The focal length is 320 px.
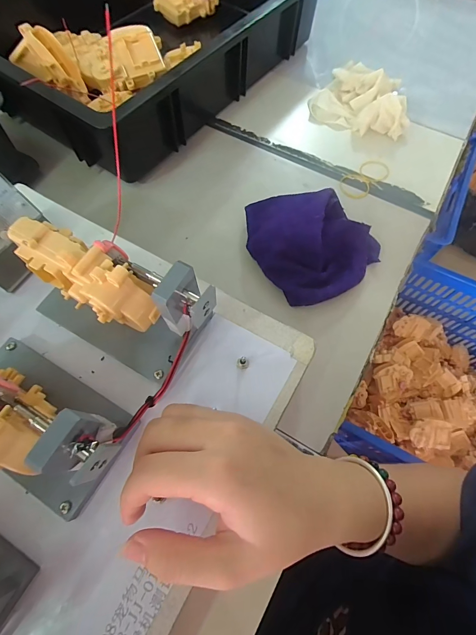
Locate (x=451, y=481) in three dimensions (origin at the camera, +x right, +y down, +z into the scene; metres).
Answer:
(0.169, 0.129, 0.255)

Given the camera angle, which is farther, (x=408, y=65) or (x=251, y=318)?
(x=408, y=65)

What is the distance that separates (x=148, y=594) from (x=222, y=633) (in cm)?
9.1

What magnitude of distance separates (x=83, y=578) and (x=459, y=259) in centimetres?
146.2

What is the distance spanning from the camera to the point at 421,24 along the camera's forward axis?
1.822 ft

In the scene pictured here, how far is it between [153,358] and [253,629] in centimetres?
21.1

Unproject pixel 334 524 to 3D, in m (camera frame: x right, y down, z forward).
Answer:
(0.054, 0.115, 0.180)

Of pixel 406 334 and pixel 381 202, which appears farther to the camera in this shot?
pixel 406 334

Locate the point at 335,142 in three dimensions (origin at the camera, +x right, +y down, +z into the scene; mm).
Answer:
(130, -234, 432)

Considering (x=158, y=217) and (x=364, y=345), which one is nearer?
(x=364, y=345)

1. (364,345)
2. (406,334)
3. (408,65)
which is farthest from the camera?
(406,334)

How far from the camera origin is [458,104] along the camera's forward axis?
466mm

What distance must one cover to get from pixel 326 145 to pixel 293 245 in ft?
0.679

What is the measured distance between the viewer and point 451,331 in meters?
0.946

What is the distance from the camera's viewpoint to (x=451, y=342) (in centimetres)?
96.3

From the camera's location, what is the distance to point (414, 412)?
2.651 ft

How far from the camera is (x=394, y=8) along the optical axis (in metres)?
0.581

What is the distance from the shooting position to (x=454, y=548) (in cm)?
23.3

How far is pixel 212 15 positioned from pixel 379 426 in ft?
2.858

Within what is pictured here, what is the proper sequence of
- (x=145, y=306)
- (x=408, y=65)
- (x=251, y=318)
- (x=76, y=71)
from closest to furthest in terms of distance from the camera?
1. (x=145, y=306)
2. (x=251, y=318)
3. (x=76, y=71)
4. (x=408, y=65)

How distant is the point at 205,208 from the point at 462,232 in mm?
1188

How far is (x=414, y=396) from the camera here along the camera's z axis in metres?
0.870

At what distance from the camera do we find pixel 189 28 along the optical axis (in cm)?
55.2
